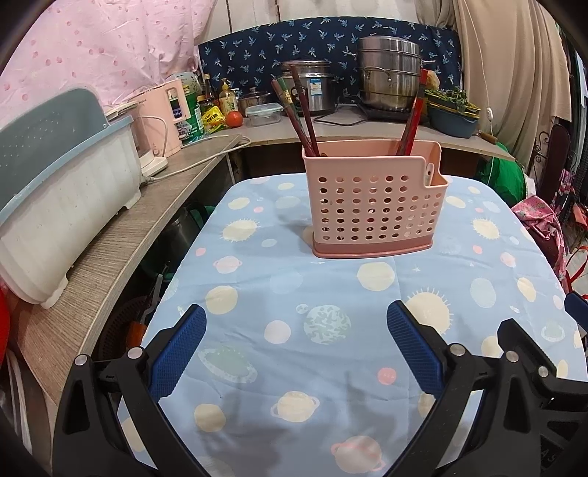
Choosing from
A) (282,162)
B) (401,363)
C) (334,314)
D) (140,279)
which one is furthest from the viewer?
(282,162)

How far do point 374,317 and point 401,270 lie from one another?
0.265 ft

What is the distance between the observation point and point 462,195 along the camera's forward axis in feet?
1.30

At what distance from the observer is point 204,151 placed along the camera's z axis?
572 millimetres

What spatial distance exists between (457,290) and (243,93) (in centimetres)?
135.1

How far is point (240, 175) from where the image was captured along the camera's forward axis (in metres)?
0.87

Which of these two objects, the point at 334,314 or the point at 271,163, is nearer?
the point at 334,314

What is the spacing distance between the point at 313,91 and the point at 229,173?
1.611ft

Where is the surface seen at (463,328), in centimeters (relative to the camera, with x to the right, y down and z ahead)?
(19.9, 10.7, 19.6)

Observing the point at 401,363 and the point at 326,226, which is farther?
the point at 326,226

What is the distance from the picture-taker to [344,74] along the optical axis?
0.95 m

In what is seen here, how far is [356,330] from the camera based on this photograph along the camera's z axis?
22.7cm

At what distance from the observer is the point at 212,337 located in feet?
0.78

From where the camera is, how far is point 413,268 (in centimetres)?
27.6

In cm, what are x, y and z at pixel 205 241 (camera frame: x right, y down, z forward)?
(-15.7, 0.6, 37.6)

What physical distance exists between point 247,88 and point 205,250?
3.716 feet

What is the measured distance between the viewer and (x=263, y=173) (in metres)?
0.86

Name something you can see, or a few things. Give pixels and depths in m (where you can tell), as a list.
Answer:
- pink appliance (162, 121)
- white dish rack (63, 206)
- pink perforated utensil holder (375, 206): 0.255 m
